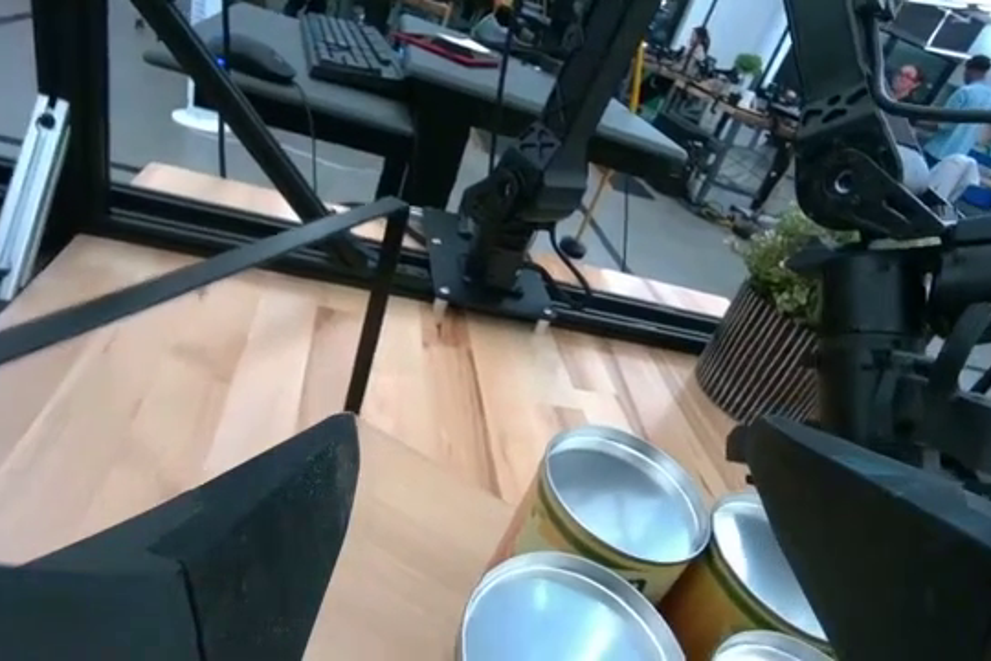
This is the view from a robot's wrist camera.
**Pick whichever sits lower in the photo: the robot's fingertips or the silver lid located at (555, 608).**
The silver lid located at (555, 608) is lower in the photo.

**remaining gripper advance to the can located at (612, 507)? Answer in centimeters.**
Estimated 8.4 centimeters.

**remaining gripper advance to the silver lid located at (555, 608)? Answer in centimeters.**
Estimated 3.7 centimeters.

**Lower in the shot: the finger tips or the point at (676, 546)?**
In the shot, the point at (676, 546) appears lower than the finger tips.

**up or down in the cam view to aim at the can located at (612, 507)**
Head down to aim at the can located at (612, 507).

